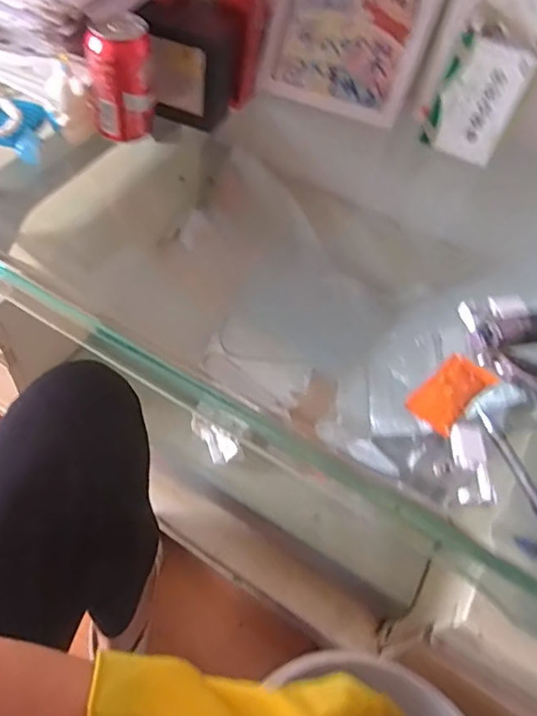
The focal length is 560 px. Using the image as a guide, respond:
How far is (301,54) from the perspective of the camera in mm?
648

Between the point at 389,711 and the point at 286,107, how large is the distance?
71.9 centimetres

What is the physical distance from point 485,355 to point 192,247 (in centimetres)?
56.6

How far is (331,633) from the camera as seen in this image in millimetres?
714

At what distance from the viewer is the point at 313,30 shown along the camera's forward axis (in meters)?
0.630

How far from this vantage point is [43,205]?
668mm

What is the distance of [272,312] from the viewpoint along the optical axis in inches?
38.02

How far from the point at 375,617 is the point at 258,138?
0.683 m

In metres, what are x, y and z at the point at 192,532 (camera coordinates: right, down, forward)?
(-0.110, 0.242, 0.776)

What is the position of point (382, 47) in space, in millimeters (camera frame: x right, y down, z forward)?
(123, -345, 626)

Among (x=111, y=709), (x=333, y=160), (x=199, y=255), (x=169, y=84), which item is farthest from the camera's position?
(x=199, y=255)

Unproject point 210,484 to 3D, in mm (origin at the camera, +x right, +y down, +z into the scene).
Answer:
(-84, 175, 775)

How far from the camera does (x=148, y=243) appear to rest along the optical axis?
2.955 feet

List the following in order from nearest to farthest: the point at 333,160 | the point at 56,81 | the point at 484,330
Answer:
the point at 484,330, the point at 56,81, the point at 333,160

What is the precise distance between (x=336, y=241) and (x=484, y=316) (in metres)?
0.410

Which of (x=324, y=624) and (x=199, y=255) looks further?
(x=199, y=255)

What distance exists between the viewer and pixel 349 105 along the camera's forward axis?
2.207ft

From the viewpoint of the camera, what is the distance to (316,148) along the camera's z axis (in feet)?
2.655

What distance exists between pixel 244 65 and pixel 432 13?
0.665ft

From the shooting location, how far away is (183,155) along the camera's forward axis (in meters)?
0.844

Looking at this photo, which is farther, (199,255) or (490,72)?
(199,255)

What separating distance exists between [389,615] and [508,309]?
43.0 cm

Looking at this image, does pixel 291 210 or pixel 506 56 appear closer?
pixel 506 56
